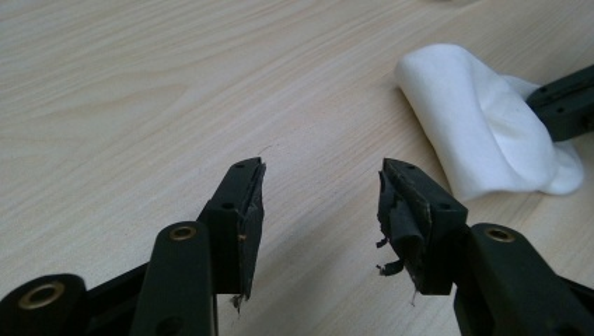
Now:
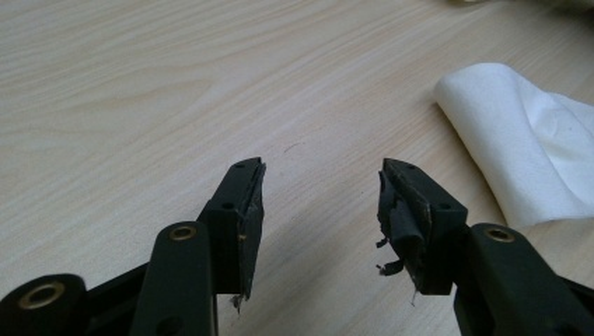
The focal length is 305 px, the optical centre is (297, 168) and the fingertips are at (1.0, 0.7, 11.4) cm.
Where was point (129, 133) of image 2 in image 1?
[102, 140]
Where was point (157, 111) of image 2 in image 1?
[131, 117]
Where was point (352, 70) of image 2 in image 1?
[328, 70]
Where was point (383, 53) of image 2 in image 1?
[360, 52]
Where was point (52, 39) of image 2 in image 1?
[26, 48]
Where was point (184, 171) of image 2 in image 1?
[157, 176]
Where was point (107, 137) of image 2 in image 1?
[79, 145]
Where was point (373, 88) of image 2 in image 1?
[349, 88]
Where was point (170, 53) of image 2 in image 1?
[146, 59]
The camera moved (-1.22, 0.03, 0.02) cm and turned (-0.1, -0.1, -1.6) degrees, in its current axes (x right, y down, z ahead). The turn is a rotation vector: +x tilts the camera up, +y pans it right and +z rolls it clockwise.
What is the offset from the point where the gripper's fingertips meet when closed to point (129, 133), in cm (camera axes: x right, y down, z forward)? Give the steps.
In image 1: (102, 140)
Lens distortion: small
Corrected for the turn = (102, 140) rotated by (0.1, 0.1, 1.6) degrees = (104, 134)
Shift in x = 104 - 129 = -25 px
Pixels from centre = 104 - 297 = -193 px
Depth = (focal length * move right - pixels from centre * move ahead) / shift = (305 * (-1.22) - (-193) * 0.02) / (-25) = (-372.1 - (-3.86)) / (-25) = -368.24 / (-25) = 14.7 cm
Right of the camera = (x - centre x) * depth / focal length = (129 - 297) * 14.7 / 305 = -8.1 cm
Down from the camera = (y - centre y) * depth / focal length = (133 - 168) * 14.7 / 305 = -1.7 cm
Offset = (right, down, depth) - fingertips = (-8.1, -1.7, 14.7) - (1.0, 0.7, 11.4) = (-9.1, -2.4, 3.3) cm
If I closed now, would that point be between the fingertips? no
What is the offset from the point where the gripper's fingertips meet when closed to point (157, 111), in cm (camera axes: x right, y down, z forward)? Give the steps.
In image 1: (131, 117)
Lens distortion: small
Corrected for the turn = (131, 117) rotated by (0.1, 0.1, 1.6) degrees = (133, 112)
Shift in x = 133 - 157 = -24 px
Pixels from centre = 133 - 297 = -164 px
Depth = (focal length * move right - pixels from centre * move ahead) / shift = (305 * (-1.22) - (-164) * 0.02) / (-24) = (-372.1 - (-3.28)) / (-24) = -368.82 / (-24) = 15.4 cm
Right of the camera = (x - centre x) * depth / focal length = (157 - 297) * 15.4 / 305 = -7.1 cm
Down from the camera = (y - centre y) * depth / focal length = (111 - 168) * 15.4 / 305 = -2.9 cm
Offset = (right, down, depth) - fingertips = (-7.1, -2.9, 15.4) - (1.0, 0.7, 11.4) = (-8.1, -3.6, 4.0) cm
If I closed now, would that point be between the fingertips? no
